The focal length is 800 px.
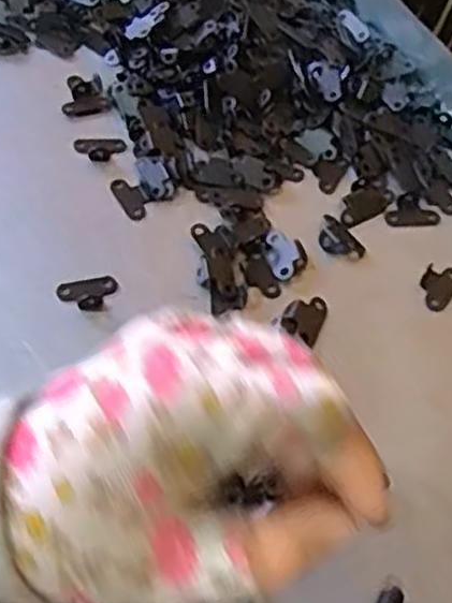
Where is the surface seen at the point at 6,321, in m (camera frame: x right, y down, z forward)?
(-0.107, 0.010, 0.382)

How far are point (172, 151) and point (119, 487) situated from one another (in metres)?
0.256

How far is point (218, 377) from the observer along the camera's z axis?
0.225 m

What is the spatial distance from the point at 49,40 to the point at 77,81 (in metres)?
0.044

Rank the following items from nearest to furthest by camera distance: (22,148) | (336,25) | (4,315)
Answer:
(4,315) → (22,148) → (336,25)

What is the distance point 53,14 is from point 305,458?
36.8cm

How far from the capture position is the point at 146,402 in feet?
0.708

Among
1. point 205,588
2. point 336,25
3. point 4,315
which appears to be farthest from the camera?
point 336,25

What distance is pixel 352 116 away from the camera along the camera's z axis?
459 mm

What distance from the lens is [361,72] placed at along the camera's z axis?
47.3 centimetres

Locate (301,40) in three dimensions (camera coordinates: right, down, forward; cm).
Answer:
(4.6, -16.1, 48.5)

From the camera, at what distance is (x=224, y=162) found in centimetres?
43.6

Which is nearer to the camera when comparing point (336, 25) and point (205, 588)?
point (205, 588)

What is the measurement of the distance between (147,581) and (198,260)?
0.660ft

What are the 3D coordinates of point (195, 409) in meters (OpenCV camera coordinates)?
(-0.008, 0.028, 0.217)

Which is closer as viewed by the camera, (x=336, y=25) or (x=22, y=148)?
(x=22, y=148)

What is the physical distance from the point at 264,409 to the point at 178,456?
0.026m

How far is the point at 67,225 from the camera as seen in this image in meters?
0.410

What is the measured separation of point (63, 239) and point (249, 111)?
13.5 centimetres

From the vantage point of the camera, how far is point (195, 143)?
44.1cm

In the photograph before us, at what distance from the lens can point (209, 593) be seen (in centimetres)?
22.9

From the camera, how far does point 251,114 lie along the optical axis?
0.456 meters
